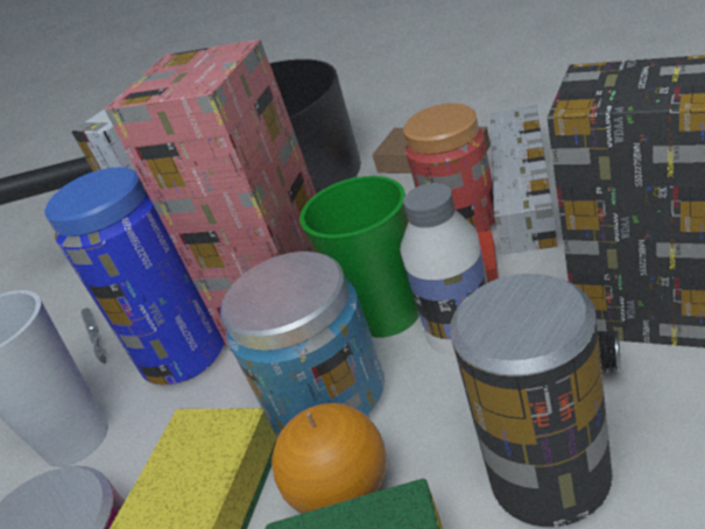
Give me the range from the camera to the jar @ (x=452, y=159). 541 mm.
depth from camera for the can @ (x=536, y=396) 309 mm.
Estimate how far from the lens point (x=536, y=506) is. 358 mm.
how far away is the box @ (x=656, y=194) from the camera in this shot 380 mm.
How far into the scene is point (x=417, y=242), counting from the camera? 448 mm.
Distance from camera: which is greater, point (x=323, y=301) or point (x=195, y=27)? Point (x=195, y=27).
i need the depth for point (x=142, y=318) 505 mm.
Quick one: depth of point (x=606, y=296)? 438 mm.
